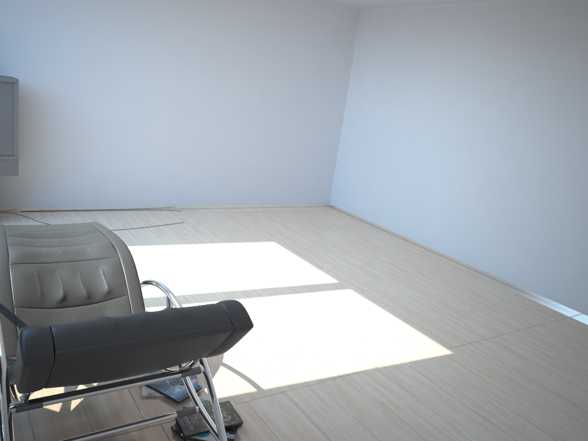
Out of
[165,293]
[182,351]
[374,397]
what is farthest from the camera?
[374,397]

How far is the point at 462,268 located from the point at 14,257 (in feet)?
15.4

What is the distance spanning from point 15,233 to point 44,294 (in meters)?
0.59

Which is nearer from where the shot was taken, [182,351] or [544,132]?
[182,351]

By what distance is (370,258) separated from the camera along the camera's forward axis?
5768mm

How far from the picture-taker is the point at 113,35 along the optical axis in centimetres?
563

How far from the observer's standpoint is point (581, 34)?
4.81 m

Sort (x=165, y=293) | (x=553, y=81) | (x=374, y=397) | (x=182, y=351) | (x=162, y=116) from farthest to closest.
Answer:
(x=162, y=116) → (x=553, y=81) → (x=374, y=397) → (x=165, y=293) → (x=182, y=351)

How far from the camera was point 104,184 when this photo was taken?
238 inches

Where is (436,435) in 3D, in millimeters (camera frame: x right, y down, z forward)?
(791, 1193, 2824)

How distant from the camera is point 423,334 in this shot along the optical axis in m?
4.04

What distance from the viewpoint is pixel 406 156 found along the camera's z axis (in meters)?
6.68

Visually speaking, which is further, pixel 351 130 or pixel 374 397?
pixel 351 130

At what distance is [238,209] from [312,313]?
3.21m

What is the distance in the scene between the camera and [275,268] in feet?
16.5

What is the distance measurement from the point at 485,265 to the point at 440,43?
8.91 feet

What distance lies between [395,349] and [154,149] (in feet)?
13.0

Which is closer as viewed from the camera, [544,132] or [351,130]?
[544,132]

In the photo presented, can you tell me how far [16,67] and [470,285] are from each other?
5.21 metres

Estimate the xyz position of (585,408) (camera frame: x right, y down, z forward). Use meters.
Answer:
(1.90, 1.22, 3.31)

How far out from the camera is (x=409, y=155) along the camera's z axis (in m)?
6.63

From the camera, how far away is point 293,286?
463 centimetres

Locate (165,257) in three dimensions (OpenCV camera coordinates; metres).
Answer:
(-1.24, 0.36, 4.89)
